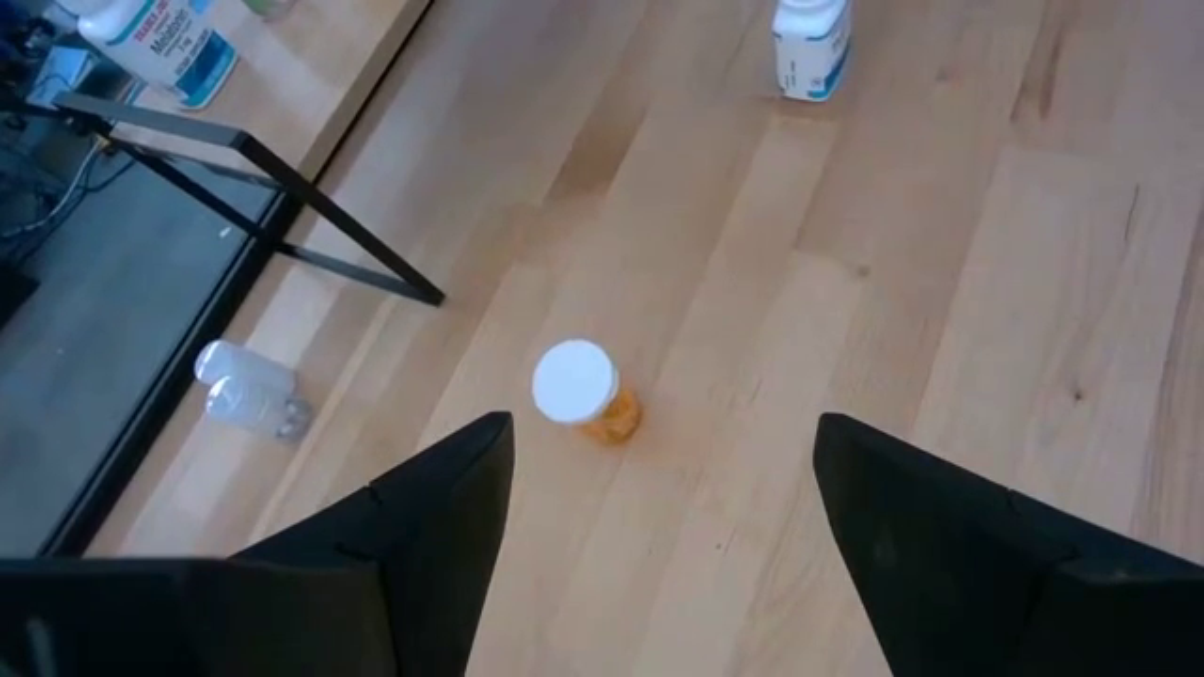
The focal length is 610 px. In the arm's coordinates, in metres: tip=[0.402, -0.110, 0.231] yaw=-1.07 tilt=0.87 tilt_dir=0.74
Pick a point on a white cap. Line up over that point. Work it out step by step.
White cap: at (582, 392)
Spot straight below the gripper: (754, 589)
Gap right in the picture: about -0.072 m
Gap up in the picture: about 0.091 m
Picture right, in the arm's axes = (cos(yaw), sin(yaw)) = (cos(-1.07), sin(-1.07)) = (0.480, -0.877)
Picture up, in the arm's axes = (-sin(yaw), cos(yaw)) = (0.877, 0.480)
Move = gap right * picture right + gap up * picture up = -0.072 * (0.480, -0.877) + 0.091 * (0.877, 0.480) = (0.045, 0.107) m
Target = tip + move = (0.402, -0.110) + (0.045, 0.107) = (0.447, -0.003) m
Distance to move = sqrt(0.045^2 + 0.107^2) = 0.116 m
Lined up already (within 0.02 m)? 0.116 >= 0.02, so no
